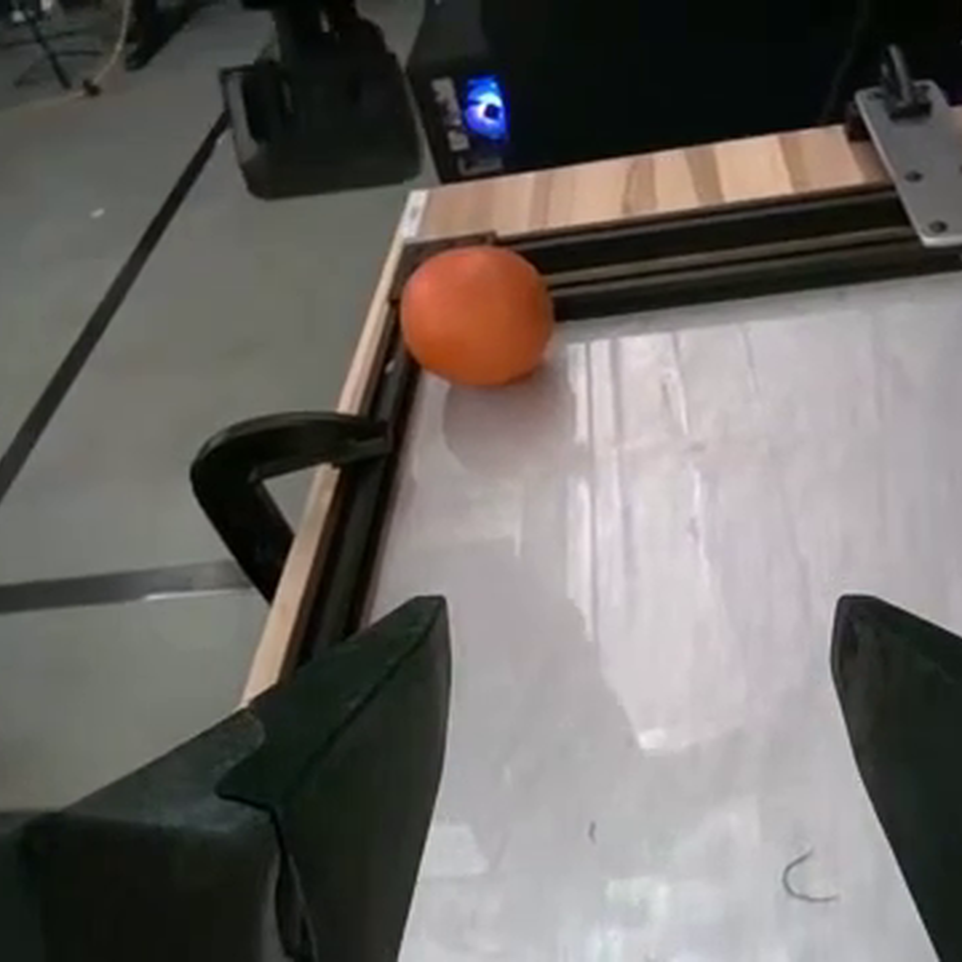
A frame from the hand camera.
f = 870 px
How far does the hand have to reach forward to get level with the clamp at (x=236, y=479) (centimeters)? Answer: 30.0 centimeters
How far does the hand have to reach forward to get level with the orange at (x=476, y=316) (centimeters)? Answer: 33.1 centimeters
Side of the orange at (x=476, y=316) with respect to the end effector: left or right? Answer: left
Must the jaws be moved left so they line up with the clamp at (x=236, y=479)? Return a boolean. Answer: true
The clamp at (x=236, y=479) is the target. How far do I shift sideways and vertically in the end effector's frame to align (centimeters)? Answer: left: 17.0 centimeters and down: 8.4 centimeters
